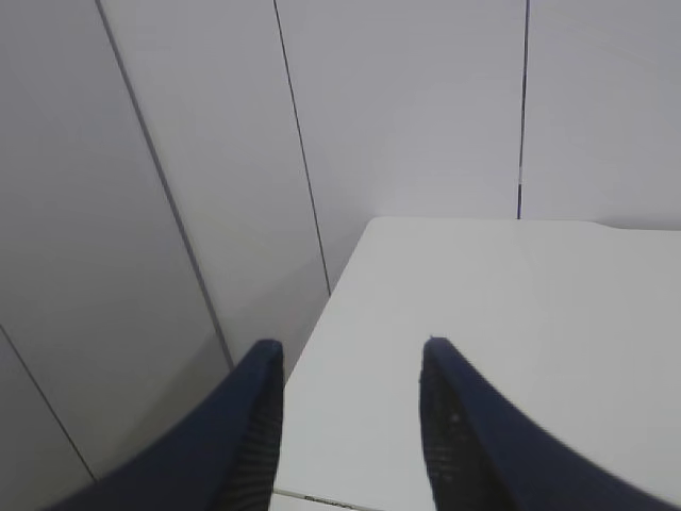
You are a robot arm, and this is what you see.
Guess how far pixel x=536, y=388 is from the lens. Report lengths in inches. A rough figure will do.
22
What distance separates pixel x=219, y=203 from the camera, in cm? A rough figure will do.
93
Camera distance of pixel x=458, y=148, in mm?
767
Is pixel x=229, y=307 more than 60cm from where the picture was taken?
Yes
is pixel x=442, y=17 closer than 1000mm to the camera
Yes
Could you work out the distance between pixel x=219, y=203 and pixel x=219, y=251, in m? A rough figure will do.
0.11
